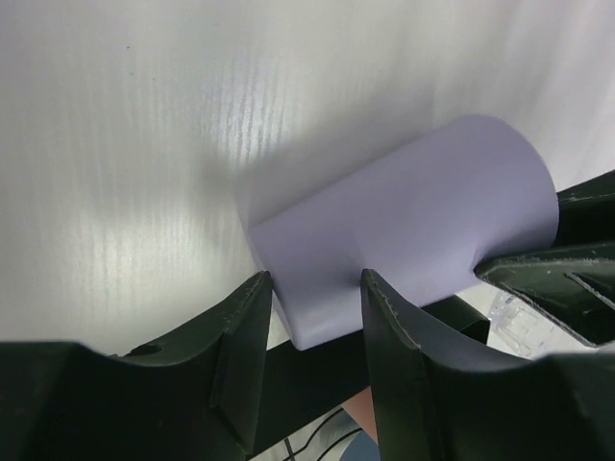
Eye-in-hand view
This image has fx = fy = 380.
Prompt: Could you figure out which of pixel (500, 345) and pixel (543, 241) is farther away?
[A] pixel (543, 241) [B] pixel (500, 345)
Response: [B] pixel (500, 345)

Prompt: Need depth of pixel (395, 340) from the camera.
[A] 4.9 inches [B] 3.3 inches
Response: [B] 3.3 inches

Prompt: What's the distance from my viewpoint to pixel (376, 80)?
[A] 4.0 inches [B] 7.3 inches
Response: [B] 7.3 inches

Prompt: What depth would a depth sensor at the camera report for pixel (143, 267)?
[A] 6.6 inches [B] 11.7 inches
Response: [A] 6.6 inches

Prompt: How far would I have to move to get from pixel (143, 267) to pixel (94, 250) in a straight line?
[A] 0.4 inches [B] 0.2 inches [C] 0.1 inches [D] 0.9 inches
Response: [D] 0.9 inches

